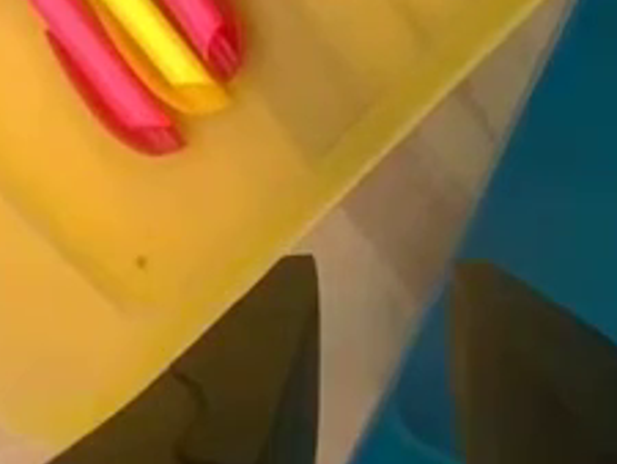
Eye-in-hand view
> Camera-to-pixel 289,119 range (mm)? Format: JSON
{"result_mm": 266}
> How far does pixel 179,113 lie from the point of view of this shot (mm)? Format: JSON
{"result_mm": 271}
> Is pixel 615,42 in excess of 100 mm from the lens? Format: JSON
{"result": true}
> What's the distance from my viewpoint to pixel 338,28 (mm)? Format: JSON
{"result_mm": 256}
> What depth does the camera see pixel 388,212 at (mm)? Format: JSON
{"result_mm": 269}
> I'd like the distance from the camera to pixel 522,34. Use mm. Format: JSON
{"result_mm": 248}
> how about pixel 615,130, is it farther than 600 mm from the camera
Format: JSON
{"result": false}
